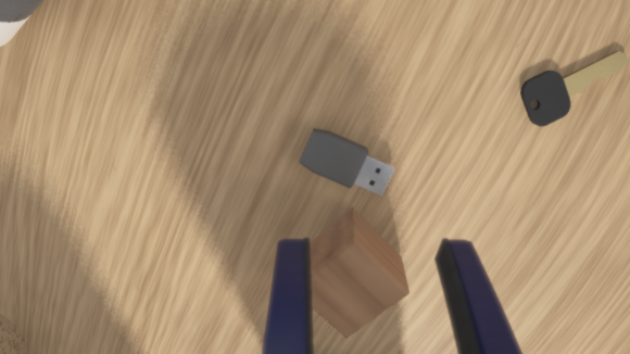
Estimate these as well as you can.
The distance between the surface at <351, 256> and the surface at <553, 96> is 10.0 cm.
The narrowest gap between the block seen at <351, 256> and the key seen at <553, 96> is 7.6 cm.
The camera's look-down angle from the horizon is 72 degrees.
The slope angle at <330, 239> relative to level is 90 degrees.
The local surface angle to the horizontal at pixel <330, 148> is 0 degrees.
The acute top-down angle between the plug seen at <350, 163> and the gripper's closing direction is 21 degrees.
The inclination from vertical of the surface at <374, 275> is 90 degrees.
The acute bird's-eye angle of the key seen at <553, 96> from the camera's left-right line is 27 degrees.
